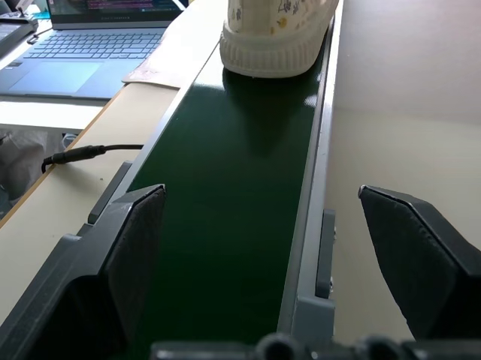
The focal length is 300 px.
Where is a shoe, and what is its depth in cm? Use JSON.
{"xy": [271, 37], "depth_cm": 17.4}
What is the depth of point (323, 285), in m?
0.103
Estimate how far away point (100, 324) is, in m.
0.063
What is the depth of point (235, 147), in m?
0.156
